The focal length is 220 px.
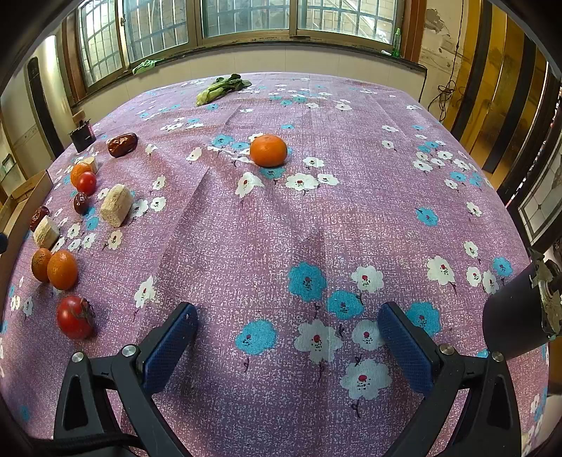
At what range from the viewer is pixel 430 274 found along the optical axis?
0.124 m

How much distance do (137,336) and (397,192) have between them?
0.223 meters

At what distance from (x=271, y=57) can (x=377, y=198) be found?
1.222 metres

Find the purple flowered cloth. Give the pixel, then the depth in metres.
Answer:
(351, 218), 0.152 metres

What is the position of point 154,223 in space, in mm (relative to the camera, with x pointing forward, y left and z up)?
(150, 106, 15)

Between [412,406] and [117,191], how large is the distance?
0.260 metres

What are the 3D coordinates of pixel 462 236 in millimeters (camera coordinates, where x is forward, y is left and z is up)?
(145, -156, 5)

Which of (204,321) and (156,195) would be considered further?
(156,195)

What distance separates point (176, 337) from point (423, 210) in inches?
7.87

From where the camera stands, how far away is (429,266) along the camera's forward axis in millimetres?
128

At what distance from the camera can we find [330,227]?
0.482ft

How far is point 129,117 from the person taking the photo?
0.348 m

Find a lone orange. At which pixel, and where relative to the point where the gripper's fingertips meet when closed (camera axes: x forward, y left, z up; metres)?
(268, 150), offset (0.047, 0.017, 0.116)

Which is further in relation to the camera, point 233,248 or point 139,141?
point 139,141

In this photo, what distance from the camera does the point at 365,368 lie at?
0.304 ft

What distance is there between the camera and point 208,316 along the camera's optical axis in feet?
0.357

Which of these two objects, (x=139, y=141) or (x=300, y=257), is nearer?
(x=300, y=257)

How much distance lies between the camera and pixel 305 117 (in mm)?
263

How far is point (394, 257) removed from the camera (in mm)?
133
